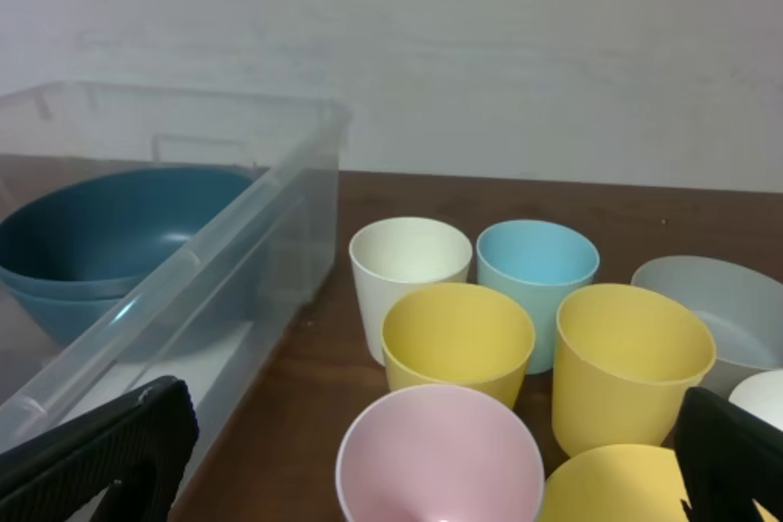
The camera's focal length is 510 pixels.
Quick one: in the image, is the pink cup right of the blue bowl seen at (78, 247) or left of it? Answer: right
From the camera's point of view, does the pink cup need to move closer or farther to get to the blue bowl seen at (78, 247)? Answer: farther
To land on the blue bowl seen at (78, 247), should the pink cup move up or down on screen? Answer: up
